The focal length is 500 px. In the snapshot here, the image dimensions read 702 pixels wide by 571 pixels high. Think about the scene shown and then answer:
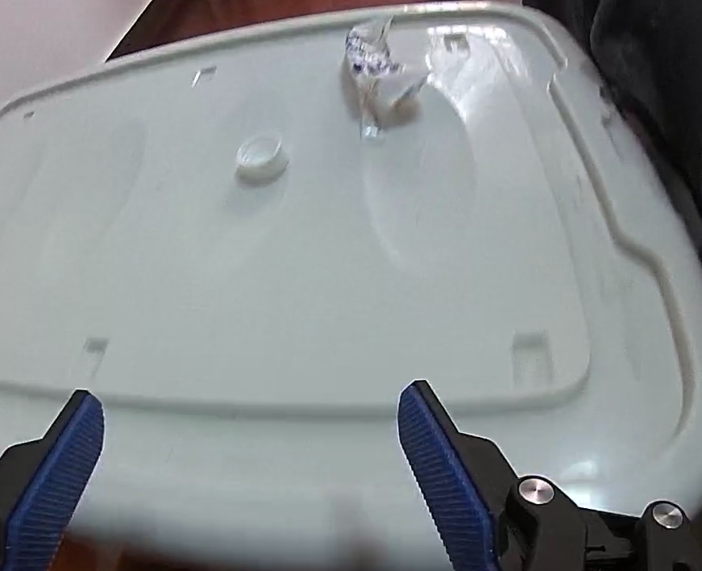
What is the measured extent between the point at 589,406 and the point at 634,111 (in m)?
0.22

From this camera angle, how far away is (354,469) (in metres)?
0.20

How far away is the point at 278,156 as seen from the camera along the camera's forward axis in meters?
0.32

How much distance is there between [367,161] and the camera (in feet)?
1.01

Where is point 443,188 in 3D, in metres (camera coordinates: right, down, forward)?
(0.056, -0.056, 0.285)

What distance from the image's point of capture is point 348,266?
25.9cm

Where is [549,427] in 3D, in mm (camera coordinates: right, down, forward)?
(86, 59, 193)

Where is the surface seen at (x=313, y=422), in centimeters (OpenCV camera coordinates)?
(-1.5, 5.9, 21.0)

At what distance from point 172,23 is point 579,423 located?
1.73 meters

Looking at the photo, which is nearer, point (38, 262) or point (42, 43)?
point (38, 262)

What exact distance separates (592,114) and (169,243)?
11.54 inches

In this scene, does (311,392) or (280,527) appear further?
(311,392)

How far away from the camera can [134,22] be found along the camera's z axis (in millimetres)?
1275

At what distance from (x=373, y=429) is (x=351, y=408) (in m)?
0.01

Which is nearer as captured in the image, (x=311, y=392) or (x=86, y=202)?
(x=311, y=392)

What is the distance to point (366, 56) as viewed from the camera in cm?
33.3

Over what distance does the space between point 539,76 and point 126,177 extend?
32.8 cm

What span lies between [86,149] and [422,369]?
34.1 centimetres

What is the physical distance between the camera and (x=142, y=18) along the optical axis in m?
1.30

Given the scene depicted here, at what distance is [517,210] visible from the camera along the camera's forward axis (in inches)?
10.47

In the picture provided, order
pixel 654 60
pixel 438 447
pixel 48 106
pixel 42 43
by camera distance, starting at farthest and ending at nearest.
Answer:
1. pixel 42 43
2. pixel 48 106
3. pixel 654 60
4. pixel 438 447

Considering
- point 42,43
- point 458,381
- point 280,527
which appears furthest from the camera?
point 42,43

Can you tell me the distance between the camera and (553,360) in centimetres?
21.0
